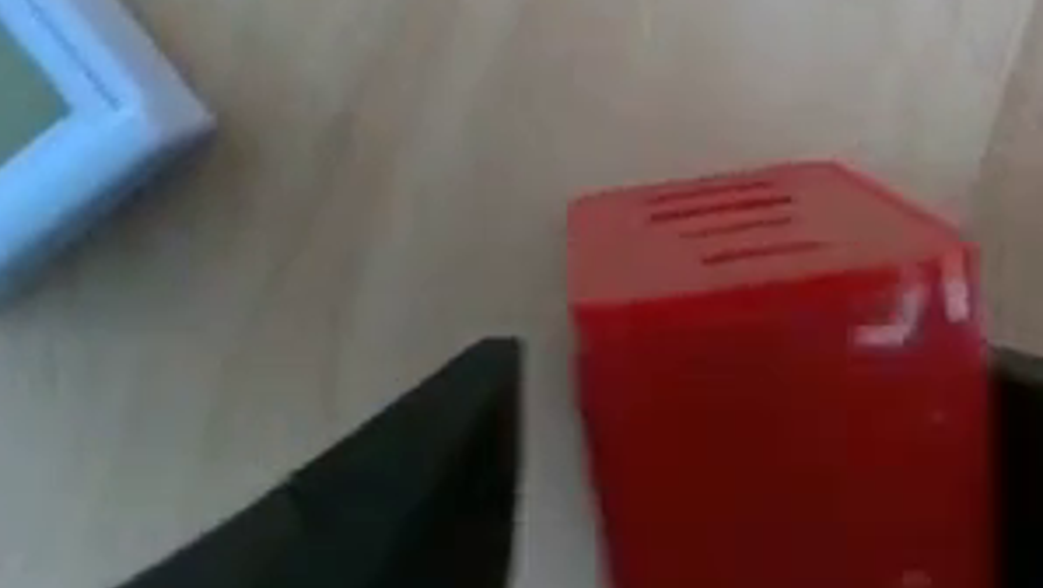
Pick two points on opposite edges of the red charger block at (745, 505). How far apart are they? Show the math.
Actual span ≈ 2.7 cm
Endpoints: (602, 517), (993, 486)
Span in the image = √((993 - 602)² + (517 - 486)²) = 392 px
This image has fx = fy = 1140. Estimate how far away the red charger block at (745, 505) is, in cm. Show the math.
Depth = focal length · actual span / span in the image = 1140 · 2.7 / 392 = 7.9 cm
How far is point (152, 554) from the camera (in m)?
0.117
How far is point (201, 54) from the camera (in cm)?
10.9
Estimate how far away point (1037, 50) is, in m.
0.112
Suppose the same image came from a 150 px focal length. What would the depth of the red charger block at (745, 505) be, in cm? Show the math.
Depth = focal length · actual span / span in the image = 150 · 2.7 / 392 = 1.0 cm
